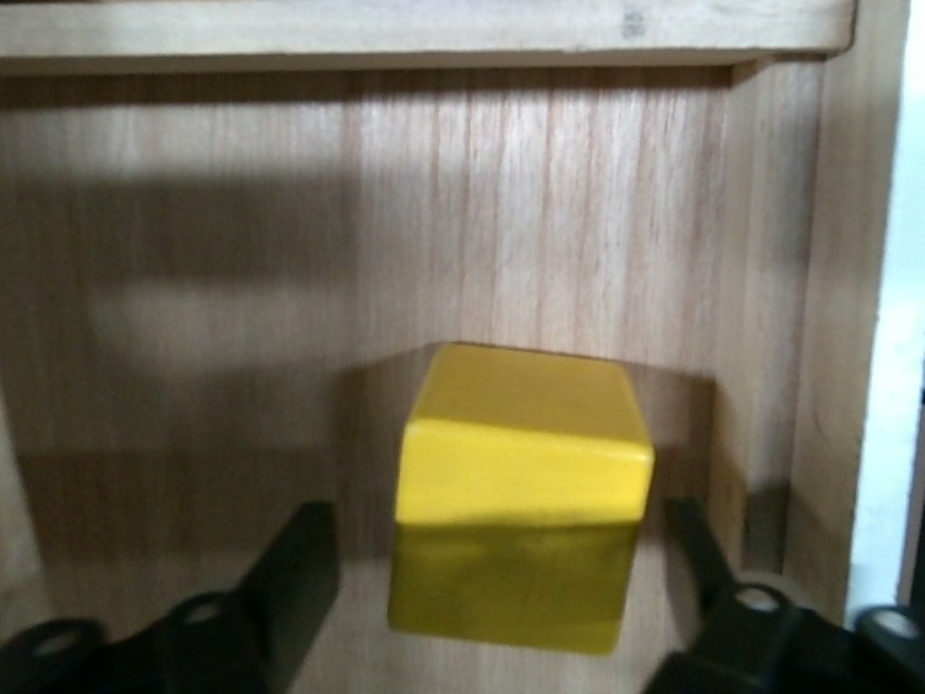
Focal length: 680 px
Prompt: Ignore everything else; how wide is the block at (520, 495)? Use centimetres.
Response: 5.1 centimetres

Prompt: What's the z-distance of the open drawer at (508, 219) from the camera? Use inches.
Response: 6.8 inches

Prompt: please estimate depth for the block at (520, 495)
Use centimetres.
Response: 13.8 centimetres

